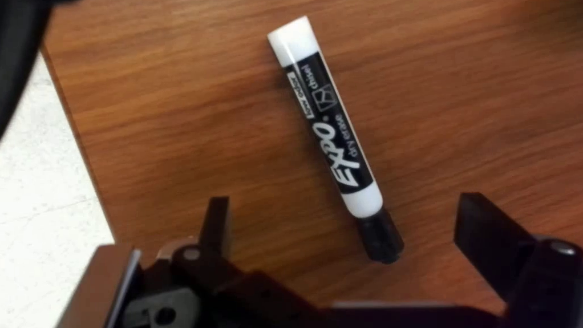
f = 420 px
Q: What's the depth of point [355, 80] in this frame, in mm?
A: Close to 193mm.
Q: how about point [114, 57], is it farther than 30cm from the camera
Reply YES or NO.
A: NO
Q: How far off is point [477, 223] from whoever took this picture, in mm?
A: Around 149mm.
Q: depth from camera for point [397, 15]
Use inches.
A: It's roughly 7in from the lens.
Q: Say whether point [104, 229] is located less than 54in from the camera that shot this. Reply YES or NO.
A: YES
